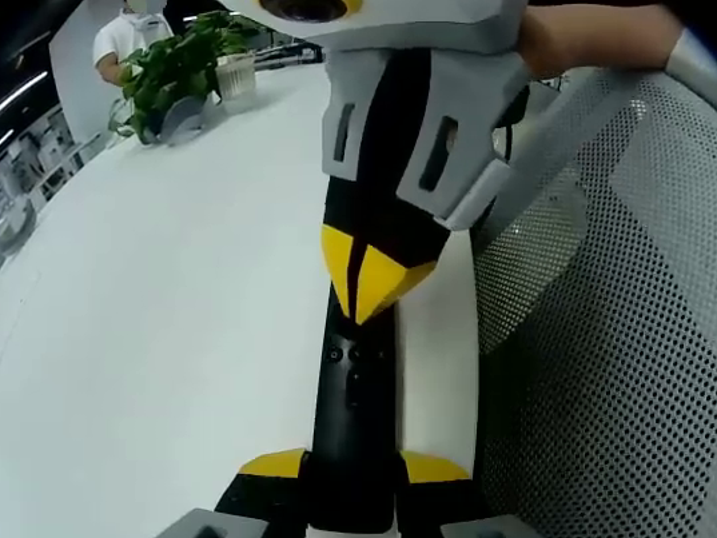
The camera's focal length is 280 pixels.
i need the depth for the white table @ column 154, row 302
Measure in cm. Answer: Its depth is about 17.8 centimeters.
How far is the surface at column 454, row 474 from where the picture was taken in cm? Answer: 7.3 centimeters, roughly.
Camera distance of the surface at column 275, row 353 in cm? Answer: Close to 15.3 centimeters.
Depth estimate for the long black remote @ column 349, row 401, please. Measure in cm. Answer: Approximately 12.4 centimeters.
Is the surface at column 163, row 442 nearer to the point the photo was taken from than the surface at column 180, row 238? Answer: yes
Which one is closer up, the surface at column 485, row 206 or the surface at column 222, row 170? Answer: Going with the surface at column 485, row 206.
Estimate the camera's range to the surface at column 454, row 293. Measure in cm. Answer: Estimated at 17.8 centimeters.
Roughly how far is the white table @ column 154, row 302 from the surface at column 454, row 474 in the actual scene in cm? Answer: Roughly 22.5 centimeters in a straight line.
